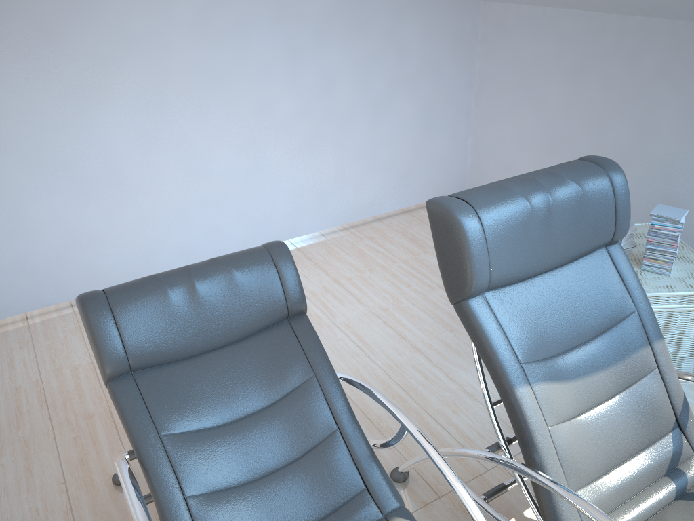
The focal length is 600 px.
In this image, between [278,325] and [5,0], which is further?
[5,0]

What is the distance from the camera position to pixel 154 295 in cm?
197

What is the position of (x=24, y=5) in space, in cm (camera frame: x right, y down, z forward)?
(-158, -125, 294)

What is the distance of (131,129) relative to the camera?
3.44m

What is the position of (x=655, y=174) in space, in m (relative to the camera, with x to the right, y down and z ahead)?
(1.81, -0.50, 3.52)

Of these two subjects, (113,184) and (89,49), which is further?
(113,184)

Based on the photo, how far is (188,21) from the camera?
132 inches

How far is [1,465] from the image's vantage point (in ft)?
8.39

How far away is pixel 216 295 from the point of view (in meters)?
2.06

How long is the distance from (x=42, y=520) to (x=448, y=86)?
371 centimetres

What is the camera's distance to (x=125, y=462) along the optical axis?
180cm

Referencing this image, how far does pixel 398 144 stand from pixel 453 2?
1048 millimetres

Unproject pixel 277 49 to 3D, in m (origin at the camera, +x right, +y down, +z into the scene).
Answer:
(-0.43, -1.29, 3.69)

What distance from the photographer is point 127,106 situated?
3.37 m

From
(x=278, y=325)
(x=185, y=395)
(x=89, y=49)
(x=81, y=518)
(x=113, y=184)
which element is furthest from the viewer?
(x=113, y=184)

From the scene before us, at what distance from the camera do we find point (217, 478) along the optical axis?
71.6 inches

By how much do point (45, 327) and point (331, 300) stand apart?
1657 millimetres

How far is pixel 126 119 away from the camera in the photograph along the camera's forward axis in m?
3.40

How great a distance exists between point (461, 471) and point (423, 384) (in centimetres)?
55

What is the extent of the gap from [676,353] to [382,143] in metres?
2.40

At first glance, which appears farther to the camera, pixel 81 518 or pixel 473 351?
pixel 81 518

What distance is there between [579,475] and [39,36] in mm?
3108

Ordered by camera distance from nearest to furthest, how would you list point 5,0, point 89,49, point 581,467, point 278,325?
point 581,467 < point 278,325 < point 5,0 < point 89,49
